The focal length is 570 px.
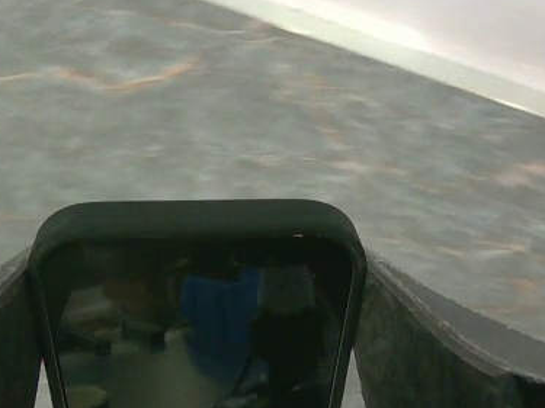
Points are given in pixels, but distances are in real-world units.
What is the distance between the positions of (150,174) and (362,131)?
0.537 feet

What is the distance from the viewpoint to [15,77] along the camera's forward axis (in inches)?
17.55

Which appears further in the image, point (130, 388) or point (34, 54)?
point (34, 54)

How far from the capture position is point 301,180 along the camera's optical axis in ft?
1.382

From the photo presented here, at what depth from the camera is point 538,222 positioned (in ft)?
1.369

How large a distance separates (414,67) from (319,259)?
14.60 inches

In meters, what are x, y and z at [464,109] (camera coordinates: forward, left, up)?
(0.451, -0.146, 0.073)

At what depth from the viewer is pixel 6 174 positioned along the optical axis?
41.1cm

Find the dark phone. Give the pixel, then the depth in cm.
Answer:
(196, 369), 14.6 cm

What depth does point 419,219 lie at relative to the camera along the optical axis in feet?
1.356

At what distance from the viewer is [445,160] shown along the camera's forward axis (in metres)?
0.433

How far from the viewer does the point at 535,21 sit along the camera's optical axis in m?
0.425

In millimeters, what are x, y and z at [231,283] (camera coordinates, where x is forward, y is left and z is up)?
(133, 10, -18)

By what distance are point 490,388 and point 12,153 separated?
0.416 metres

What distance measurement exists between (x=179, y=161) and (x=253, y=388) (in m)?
0.290

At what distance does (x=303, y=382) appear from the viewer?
151 mm

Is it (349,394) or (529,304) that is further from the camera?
(529,304)

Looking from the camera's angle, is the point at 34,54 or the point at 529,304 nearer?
the point at 529,304
